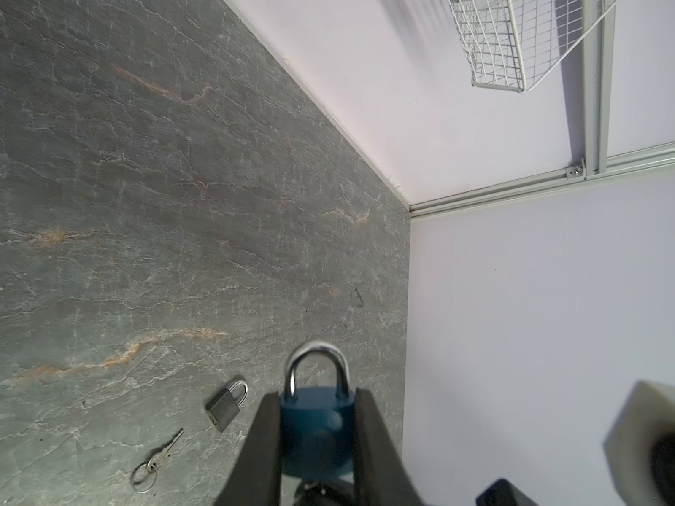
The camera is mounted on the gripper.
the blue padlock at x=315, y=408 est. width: 2.1 centimeters.
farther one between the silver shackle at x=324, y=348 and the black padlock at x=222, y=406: The black padlock.
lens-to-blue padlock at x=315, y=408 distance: 8.2 centimeters.
